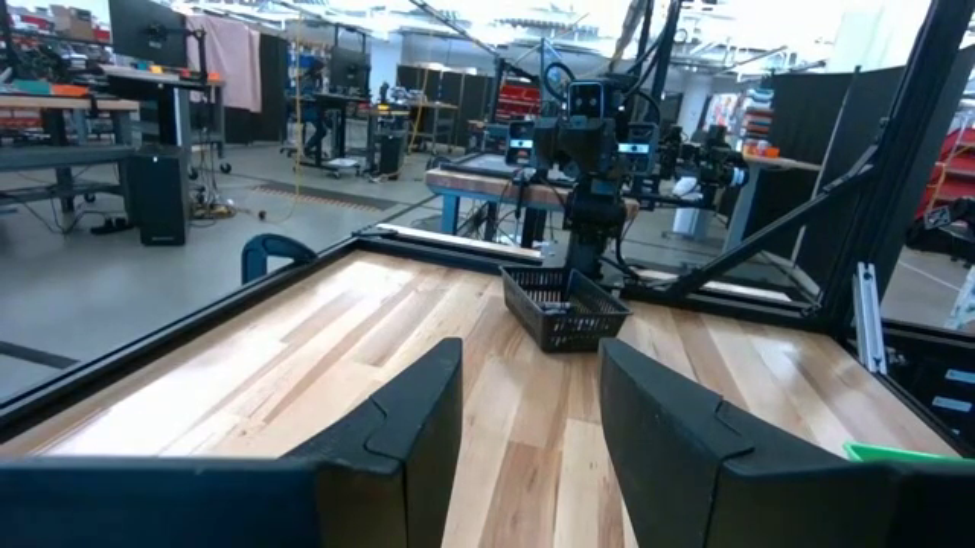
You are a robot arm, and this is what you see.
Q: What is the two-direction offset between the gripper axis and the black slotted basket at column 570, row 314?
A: 7.5 cm right, 16.4 cm down
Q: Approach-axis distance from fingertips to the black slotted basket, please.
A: Approx. 39.4 cm
